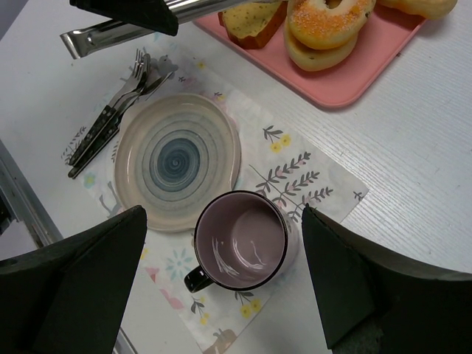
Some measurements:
the flower-printed placemat @ (x=284, y=169) lateral offset from the gripper axis: 0.06 m right
required lateral move for the glossy purple mug @ (x=246, y=241): Right
finger-to-rough-cut toast slice @ (x=251, y=23) gap: 0.31 m
the glossy purple mug @ (x=246, y=241) forward offset from the jaw tips along the gripper's pointing direction: 0.08 m
L/R of the pink tray @ (x=333, y=88) w.r.t. gripper: Right
left or right from the jaws to the glazed round plate @ (x=179, y=151): Left
